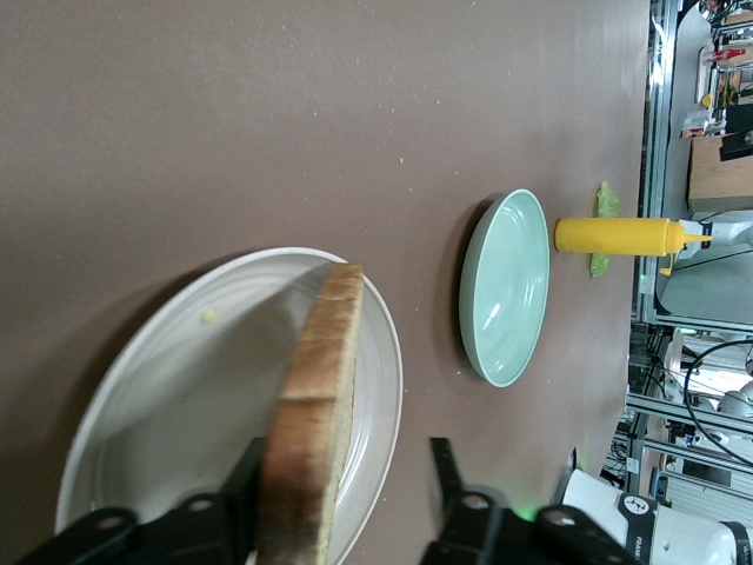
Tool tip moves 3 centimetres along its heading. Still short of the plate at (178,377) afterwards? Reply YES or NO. YES
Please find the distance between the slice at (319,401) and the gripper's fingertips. 0.041 metres
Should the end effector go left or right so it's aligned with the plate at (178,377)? Left
